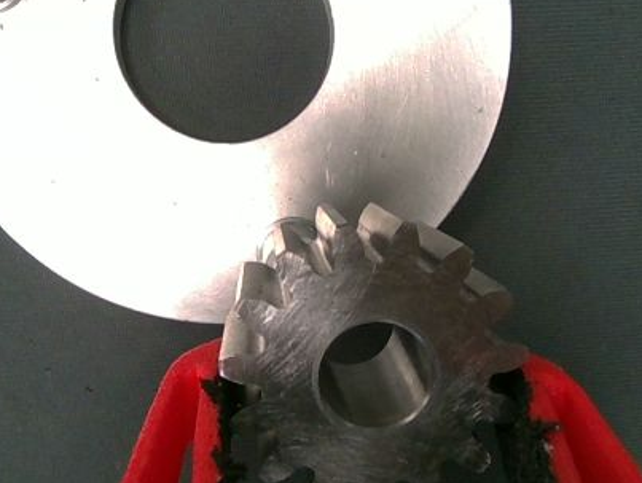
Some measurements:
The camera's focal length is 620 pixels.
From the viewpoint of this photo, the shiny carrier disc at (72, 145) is 13.9 cm away.
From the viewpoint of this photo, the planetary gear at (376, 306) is 8.1 cm away.
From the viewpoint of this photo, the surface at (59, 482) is 15.7 cm away.
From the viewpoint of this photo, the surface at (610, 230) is 16.5 cm away.
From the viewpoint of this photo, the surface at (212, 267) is 14.7 cm away.
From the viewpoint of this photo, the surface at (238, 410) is 8.4 cm away.
